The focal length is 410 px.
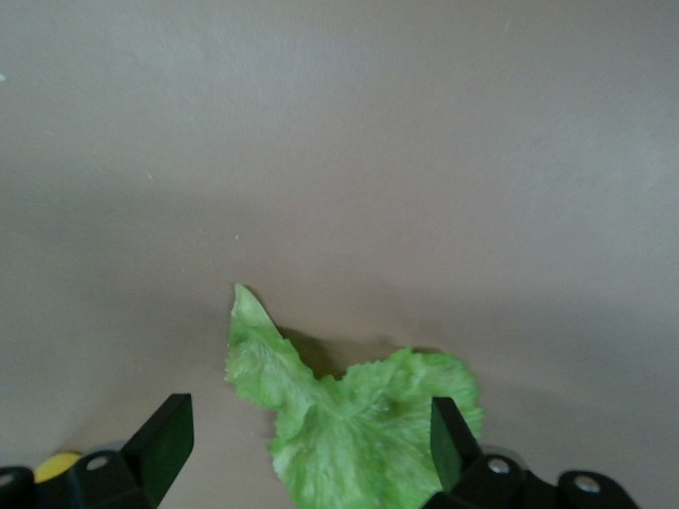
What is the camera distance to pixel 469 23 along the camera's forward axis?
0.203 m

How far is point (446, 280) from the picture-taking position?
0.225 metres

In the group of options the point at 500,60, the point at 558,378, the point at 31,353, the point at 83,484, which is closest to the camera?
the point at 83,484

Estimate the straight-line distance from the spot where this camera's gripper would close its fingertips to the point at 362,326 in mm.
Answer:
76

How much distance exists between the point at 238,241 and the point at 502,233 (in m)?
0.145

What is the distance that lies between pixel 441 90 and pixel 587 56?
72 millimetres

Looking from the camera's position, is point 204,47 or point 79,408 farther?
point 79,408

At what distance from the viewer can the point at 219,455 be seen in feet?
0.850

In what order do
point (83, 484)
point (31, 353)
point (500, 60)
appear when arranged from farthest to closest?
point (31, 353) → point (500, 60) → point (83, 484)

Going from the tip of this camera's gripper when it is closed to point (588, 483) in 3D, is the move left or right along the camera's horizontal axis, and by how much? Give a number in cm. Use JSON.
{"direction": "right", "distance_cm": 6.8}

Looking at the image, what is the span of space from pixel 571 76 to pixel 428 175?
0.084 metres

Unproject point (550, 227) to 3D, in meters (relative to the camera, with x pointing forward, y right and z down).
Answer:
(0.215, 0.110, -0.015)

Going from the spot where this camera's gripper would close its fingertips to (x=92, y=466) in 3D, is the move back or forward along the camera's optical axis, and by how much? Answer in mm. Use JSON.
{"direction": "back", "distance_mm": 61}

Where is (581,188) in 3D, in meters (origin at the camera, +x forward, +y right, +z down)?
(0.211, 0.124, -0.035)

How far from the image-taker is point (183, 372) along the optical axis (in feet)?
0.825

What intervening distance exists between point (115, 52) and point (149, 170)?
0.214 feet

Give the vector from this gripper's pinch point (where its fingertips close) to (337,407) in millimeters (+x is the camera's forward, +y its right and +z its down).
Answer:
(61, 8, 23)

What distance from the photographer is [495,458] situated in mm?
106

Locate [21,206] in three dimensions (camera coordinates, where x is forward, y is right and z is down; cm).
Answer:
(24.4, -19.3, -3.0)

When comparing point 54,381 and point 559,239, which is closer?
point 559,239

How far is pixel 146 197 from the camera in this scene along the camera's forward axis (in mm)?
235

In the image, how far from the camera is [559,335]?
224 millimetres

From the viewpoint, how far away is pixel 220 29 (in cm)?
21.5

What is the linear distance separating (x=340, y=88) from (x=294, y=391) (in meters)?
0.168

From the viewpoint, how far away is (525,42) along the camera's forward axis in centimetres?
20.2

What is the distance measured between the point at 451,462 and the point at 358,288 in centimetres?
12.1

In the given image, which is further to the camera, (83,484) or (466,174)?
(466,174)
